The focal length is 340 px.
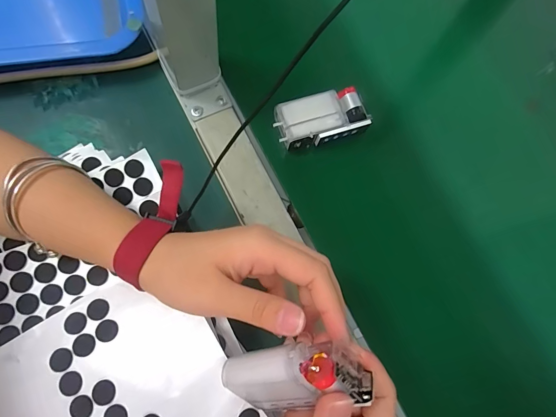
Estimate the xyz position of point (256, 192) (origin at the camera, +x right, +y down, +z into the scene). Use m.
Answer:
(-0.019, -0.013, 0.295)

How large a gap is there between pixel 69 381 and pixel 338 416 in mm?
173

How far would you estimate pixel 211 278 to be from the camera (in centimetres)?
17.6

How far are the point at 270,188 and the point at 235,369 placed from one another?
6.03 inches

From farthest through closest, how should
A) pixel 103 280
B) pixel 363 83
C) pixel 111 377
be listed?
pixel 363 83
pixel 103 280
pixel 111 377

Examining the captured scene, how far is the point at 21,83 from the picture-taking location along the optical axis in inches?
11.33

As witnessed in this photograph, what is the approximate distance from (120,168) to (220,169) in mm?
81

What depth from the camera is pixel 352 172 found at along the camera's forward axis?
0.844 m

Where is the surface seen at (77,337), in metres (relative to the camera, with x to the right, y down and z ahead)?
(-0.136, 0.087, 0.219)

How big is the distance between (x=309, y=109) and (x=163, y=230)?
0.168m

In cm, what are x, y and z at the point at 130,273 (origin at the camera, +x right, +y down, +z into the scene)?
(-8.7, 3.8, 19.3)

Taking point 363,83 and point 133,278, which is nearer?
point 133,278

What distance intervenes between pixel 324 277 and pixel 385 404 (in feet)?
0.271

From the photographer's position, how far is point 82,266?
9.48 inches

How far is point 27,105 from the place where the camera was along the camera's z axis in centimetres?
28.8

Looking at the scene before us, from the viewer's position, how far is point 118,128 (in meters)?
0.293

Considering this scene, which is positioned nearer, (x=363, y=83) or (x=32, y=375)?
(x=32, y=375)

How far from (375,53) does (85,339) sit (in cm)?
69.8

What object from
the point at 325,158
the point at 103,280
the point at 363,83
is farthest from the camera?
the point at 325,158

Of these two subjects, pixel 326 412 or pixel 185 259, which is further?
pixel 185 259

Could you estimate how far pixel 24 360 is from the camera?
21.4 cm

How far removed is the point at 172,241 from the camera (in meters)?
0.199

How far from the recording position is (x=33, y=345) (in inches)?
8.58
